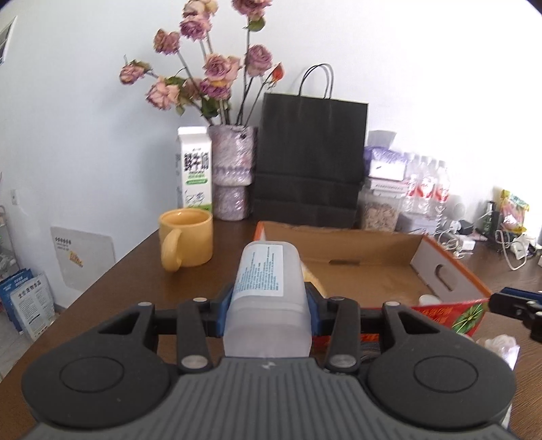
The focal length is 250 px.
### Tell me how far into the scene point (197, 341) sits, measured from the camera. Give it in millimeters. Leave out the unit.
69

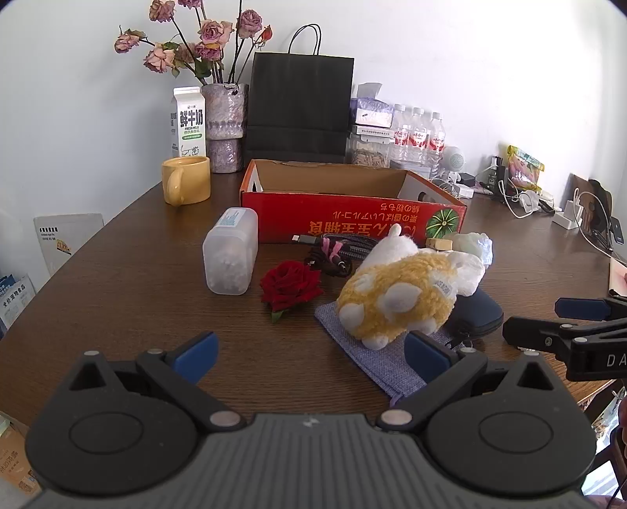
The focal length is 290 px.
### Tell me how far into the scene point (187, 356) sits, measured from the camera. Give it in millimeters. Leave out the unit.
100

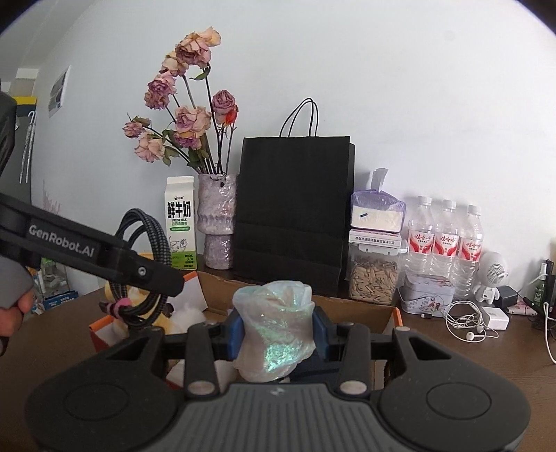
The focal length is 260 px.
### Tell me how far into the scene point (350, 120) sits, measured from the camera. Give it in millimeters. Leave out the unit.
546

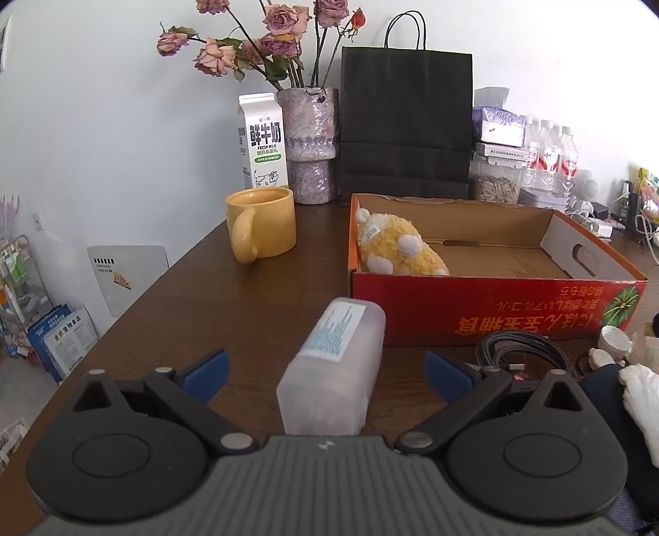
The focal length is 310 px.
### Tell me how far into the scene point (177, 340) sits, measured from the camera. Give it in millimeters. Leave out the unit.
265

